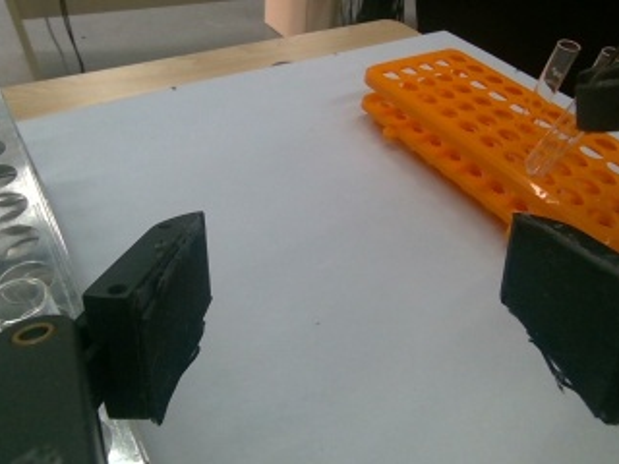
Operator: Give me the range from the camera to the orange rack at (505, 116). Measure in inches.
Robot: 13.6
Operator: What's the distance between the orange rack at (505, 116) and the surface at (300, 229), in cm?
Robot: 19.9
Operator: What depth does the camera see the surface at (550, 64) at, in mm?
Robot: 286
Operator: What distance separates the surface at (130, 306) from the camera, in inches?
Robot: 2.6
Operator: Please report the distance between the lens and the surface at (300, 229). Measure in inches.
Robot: 11.7
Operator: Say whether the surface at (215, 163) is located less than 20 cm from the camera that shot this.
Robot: nope
